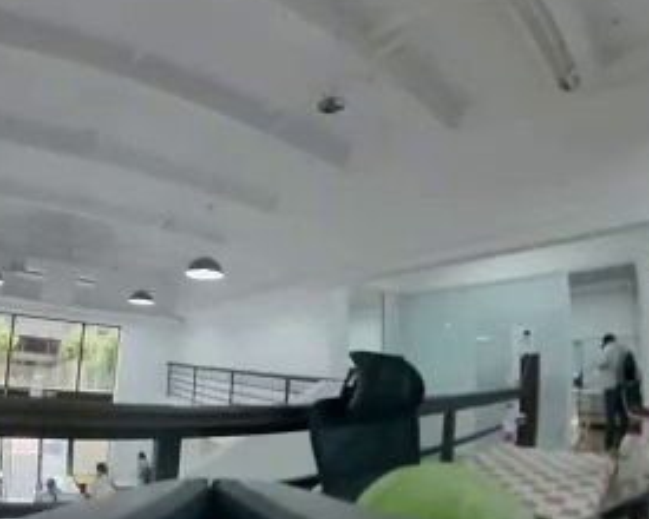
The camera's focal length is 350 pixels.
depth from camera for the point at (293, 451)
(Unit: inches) Roughly 91.3 in.
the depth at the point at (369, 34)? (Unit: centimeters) Roughly 279.6 cm.
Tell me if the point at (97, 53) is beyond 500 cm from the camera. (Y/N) N.
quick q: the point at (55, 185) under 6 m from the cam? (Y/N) Y.
